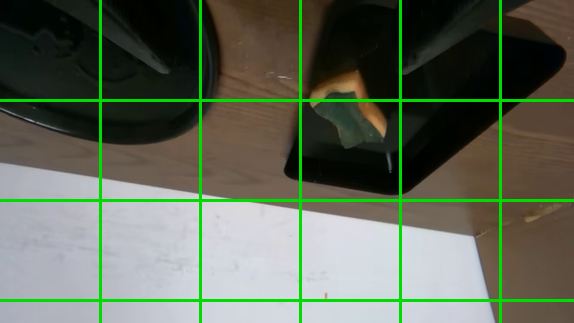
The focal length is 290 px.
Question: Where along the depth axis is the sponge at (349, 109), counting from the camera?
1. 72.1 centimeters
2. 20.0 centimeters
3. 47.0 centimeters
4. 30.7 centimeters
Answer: 4.

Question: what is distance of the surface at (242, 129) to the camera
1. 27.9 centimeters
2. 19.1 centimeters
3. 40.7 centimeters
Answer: 3.

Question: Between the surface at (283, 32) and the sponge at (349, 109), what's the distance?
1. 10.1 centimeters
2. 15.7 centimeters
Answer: 1.

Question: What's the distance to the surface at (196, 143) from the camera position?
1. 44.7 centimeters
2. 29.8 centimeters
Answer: 1.

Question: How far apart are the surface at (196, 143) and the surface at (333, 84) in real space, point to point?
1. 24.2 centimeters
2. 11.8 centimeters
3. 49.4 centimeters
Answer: 1.

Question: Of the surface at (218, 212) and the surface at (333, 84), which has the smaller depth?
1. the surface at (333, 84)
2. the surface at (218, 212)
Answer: 1.

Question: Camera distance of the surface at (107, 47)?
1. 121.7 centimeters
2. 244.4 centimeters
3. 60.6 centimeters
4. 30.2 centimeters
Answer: 4.

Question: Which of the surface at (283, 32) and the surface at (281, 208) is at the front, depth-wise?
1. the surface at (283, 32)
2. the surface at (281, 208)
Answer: 1.

